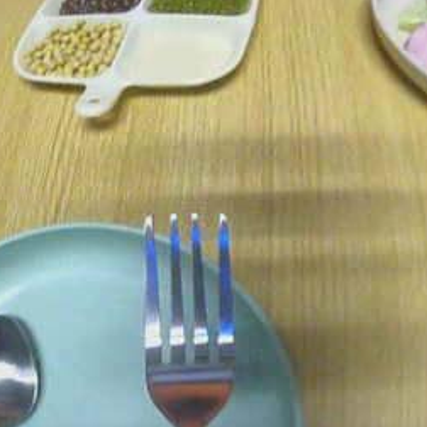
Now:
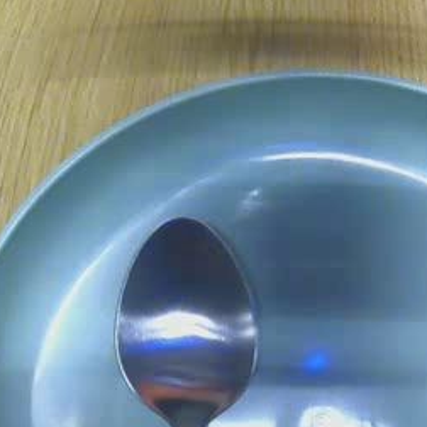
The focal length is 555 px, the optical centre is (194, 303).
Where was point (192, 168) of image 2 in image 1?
[11, 284]
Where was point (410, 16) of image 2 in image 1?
[163, 164]
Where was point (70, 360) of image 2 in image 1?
out of view
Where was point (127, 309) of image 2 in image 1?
out of view
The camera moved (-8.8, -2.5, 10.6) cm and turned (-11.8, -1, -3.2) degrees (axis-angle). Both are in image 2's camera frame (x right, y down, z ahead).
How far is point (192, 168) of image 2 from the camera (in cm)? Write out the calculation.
Match in image 1: (11, 284)
Lens distortion: too large to triangulate
Depth by eye ≈ 15.6 cm
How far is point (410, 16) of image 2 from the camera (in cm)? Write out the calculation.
Match in image 1: (163, 164)
Lens distortion: too large to triangulate
Depth by eye ≈ 17.4 cm
